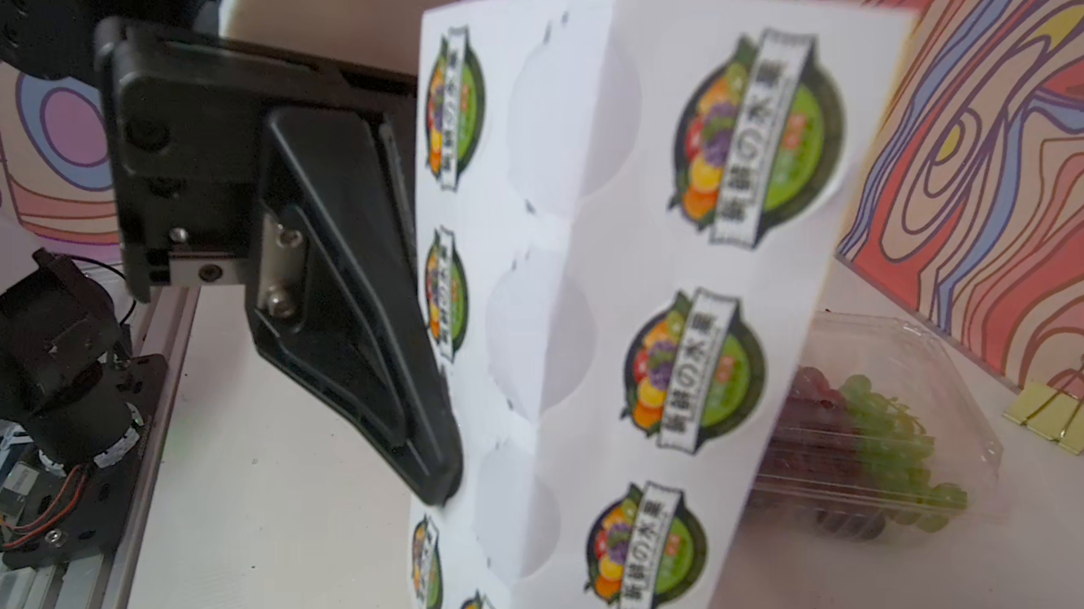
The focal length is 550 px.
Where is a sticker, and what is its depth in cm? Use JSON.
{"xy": [759, 135], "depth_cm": 6.5}
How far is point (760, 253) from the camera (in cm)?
7.0
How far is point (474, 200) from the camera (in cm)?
9.2
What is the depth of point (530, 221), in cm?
8.0
